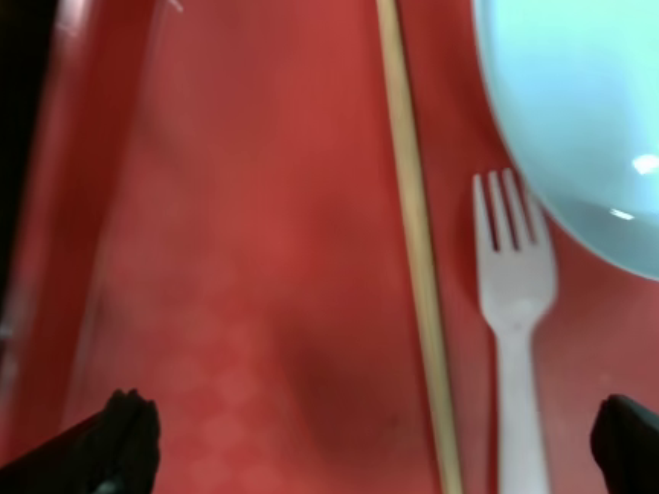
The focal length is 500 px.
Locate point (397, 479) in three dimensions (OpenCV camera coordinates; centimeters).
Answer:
(2.6, 8.7, 18.2)

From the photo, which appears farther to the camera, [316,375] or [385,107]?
[316,375]

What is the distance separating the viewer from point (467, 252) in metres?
0.16

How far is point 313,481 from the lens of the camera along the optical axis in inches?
6.99

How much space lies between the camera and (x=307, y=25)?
13.1 centimetres

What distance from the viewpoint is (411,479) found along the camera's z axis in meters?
0.18

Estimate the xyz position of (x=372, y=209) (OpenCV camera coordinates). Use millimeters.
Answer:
(13, -11, 148)

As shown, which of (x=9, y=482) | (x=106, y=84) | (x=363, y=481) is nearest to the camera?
(x=9, y=482)

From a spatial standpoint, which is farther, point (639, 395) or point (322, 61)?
point (639, 395)

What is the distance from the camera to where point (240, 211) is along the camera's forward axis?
144 millimetres

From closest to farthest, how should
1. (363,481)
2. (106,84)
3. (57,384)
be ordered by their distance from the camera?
(106,84), (57,384), (363,481)

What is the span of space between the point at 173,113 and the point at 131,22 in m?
0.02

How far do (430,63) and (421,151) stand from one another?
2.5 centimetres

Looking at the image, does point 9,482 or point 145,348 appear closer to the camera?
point 9,482

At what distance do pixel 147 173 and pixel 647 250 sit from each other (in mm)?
153

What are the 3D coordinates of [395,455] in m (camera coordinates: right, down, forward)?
(0.024, 0.076, 0.179)

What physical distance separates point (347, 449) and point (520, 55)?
0.14 meters

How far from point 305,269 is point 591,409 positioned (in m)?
0.13

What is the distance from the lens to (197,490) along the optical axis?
6.79 inches

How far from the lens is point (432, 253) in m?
0.15

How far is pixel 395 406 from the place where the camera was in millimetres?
172

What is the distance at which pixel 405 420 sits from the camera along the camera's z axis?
0.17 metres

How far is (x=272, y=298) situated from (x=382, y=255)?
0.118ft
